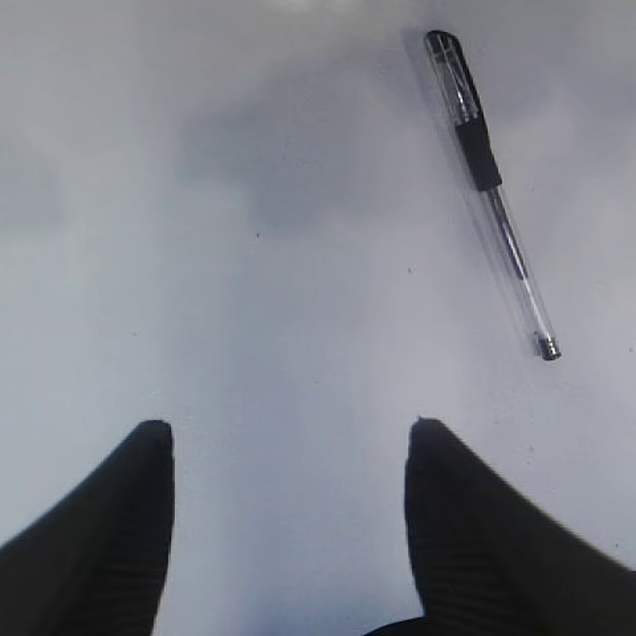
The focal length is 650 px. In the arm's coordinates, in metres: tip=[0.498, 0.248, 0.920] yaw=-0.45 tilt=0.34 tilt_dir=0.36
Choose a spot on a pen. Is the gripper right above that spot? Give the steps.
Pen: at (443, 45)
Going straight down, the gripper lands at: (200, 332)
Gap right in the image ≈ 0.099 m
Gap up in the image ≈ 0.114 m
Image right, in the arm's axes = (cos(yaw), sin(yaw)) = (cos(-0.45), sin(-0.45)) = (0.900, -0.435)
Image up, in the arm's axes = (-sin(yaw), cos(yaw)) = (0.435, 0.900)
Move = gap right × image right + gap up × image up = 0.099 × (0.900, -0.435) + 0.114 × (0.435, 0.900) = (0.139, 0.060) m
Goal = tip + move = (0.498, 0.248) + (0.139, 0.060) = (0.637, 0.308) m
Distance to move = √(0.139² + 0.060²) = 0.151 m
Lined up (within 0.02 m)? 0.151 ≥ 0.02, so no
